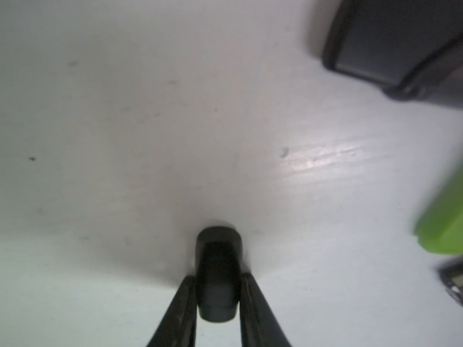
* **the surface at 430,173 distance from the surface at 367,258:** 40 millimeters
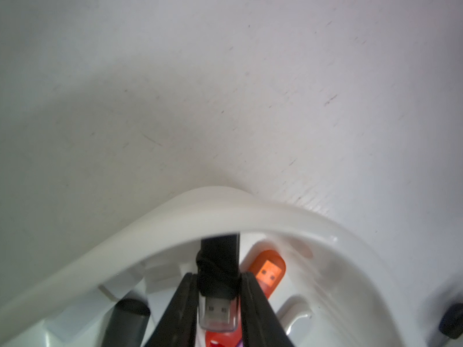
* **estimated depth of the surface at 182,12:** 86 millimeters
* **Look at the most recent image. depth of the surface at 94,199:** 94 millimeters
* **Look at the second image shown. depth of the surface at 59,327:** 95 millimeters
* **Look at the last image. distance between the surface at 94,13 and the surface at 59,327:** 142 millimeters
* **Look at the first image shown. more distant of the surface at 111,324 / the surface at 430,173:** The surface at 111,324
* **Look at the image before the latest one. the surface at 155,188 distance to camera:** 63 millimeters
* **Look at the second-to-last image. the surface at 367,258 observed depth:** 85 millimeters
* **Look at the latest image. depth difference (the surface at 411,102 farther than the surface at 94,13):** 30 millimeters
